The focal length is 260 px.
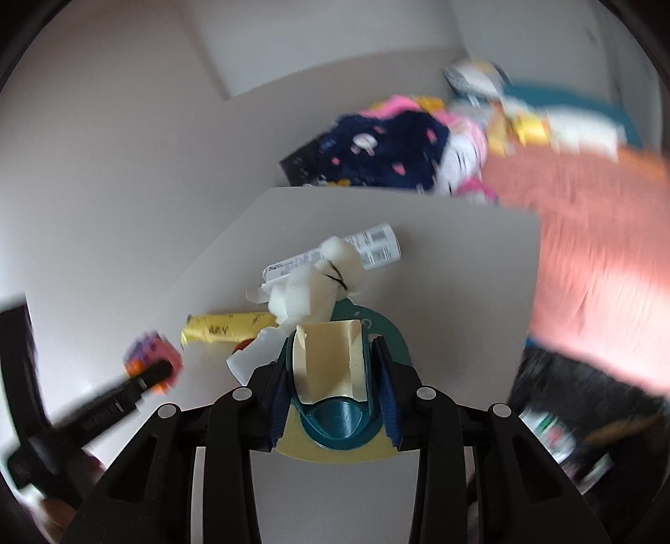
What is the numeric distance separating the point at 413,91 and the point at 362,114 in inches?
24.11

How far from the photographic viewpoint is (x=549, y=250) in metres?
0.50

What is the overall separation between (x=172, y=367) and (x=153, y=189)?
0.32m

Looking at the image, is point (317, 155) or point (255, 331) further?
point (317, 155)

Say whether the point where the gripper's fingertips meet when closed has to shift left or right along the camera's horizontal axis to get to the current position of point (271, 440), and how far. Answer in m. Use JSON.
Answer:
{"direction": "left", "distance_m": 0.021}

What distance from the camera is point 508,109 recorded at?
922 mm

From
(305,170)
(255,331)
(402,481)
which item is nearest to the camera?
(402,481)

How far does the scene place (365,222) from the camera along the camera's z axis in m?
0.32

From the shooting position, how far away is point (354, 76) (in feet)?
1.93

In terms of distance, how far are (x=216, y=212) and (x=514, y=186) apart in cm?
87.3

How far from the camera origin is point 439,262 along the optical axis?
236 mm

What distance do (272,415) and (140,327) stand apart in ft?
1.42

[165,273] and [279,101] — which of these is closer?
[165,273]

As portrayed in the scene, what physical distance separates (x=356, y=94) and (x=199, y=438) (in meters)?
0.83

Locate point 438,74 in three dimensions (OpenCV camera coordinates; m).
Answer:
(0.592, -1.190, 1.028)

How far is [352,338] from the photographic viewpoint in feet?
0.34

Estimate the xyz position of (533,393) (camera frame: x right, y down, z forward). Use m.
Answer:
(0.245, 0.139, 0.225)

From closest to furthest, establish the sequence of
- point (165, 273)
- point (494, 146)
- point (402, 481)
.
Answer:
point (402, 481), point (165, 273), point (494, 146)

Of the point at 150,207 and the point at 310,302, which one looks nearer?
the point at 310,302

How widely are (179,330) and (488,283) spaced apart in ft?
1.23

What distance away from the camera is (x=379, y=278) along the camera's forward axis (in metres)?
0.25

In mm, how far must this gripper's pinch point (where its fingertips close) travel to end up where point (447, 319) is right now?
111

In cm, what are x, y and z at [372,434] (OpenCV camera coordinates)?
(1.6, 6.8, 9.8)

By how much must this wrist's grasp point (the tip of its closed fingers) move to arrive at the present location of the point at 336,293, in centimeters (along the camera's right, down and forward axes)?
(-0.1, -2.9, 2.6)

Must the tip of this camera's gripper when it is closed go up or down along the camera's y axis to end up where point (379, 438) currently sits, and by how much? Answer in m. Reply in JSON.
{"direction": "down", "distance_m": 0.044}

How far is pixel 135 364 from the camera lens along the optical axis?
0.528ft

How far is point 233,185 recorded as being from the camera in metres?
0.45
